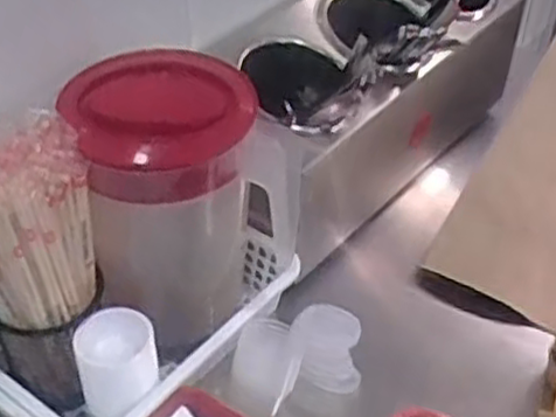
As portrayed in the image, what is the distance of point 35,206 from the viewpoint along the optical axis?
20.48 inches

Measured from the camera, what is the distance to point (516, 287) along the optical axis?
0.737 m

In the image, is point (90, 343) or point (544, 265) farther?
point (544, 265)

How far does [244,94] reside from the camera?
0.619 m

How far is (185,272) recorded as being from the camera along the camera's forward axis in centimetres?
67.2

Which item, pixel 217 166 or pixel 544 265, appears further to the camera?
pixel 544 265

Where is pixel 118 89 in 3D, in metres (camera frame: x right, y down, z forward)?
(-0.110, -0.082, 0.583)

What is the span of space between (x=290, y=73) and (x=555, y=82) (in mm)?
250

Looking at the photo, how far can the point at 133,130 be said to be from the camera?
557 mm

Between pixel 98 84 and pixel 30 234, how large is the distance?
0.122 metres

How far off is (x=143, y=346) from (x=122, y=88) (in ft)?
0.610

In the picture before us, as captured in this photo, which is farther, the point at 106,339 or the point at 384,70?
the point at 384,70

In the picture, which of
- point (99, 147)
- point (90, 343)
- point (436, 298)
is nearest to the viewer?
point (99, 147)

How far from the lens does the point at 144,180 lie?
1.779 ft

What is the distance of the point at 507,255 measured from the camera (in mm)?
748

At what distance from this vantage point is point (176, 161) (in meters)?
0.537

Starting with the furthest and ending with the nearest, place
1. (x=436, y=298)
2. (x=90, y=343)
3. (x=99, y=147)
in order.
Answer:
(x=436, y=298) > (x=90, y=343) > (x=99, y=147)

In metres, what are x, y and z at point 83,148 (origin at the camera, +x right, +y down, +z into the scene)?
(-0.126, -0.039, 0.544)

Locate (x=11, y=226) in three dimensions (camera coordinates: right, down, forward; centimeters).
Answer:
(-16.4, 1.1, 51.3)

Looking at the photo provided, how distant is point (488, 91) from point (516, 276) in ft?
1.454

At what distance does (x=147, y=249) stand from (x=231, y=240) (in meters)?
0.091

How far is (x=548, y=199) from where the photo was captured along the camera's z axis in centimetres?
78.3

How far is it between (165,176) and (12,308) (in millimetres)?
145
